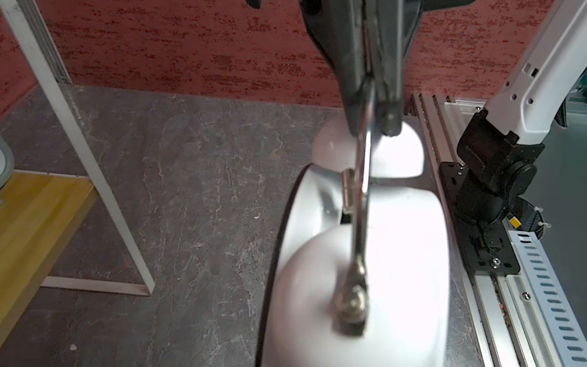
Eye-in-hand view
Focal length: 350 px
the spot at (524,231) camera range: 47 centimetres.
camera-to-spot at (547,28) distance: 33 centimetres.
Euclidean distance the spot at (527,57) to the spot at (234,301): 41 centimetres.
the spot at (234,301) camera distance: 41 centimetres.
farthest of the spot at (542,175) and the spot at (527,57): The spot at (542,175).
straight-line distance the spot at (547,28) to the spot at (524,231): 27 centimetres.
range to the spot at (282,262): 8 centimetres.
